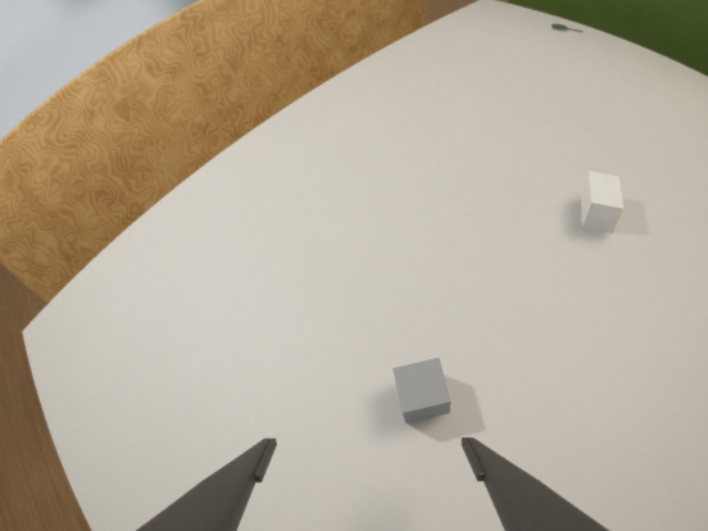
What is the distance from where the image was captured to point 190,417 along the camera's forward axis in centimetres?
26.1

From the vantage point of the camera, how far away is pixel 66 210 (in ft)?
1.50

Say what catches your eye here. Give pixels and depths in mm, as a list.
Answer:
- key [563, 28]: 486 mm
- block [600, 202]: 263 mm
- cube [422, 390]: 217 mm

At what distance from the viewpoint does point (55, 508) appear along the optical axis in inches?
35.54

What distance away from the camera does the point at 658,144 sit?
1.067 ft

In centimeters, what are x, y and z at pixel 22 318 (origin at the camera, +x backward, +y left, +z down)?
(-140.6, 150.2, 24.1)

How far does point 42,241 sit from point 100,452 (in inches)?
13.82

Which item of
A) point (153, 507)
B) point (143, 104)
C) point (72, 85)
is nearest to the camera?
point (153, 507)

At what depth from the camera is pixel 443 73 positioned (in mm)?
449

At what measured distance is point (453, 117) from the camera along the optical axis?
39.4 centimetres

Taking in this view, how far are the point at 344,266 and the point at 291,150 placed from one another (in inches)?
6.48

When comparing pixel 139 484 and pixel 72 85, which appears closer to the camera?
pixel 139 484

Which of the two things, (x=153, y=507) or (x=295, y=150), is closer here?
(x=153, y=507)

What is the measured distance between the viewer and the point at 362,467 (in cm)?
22.3

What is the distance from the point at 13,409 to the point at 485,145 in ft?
5.91

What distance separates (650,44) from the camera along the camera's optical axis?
50.4cm

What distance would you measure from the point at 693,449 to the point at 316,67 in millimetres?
705

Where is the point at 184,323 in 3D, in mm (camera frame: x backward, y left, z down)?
(-308, 138, 47)
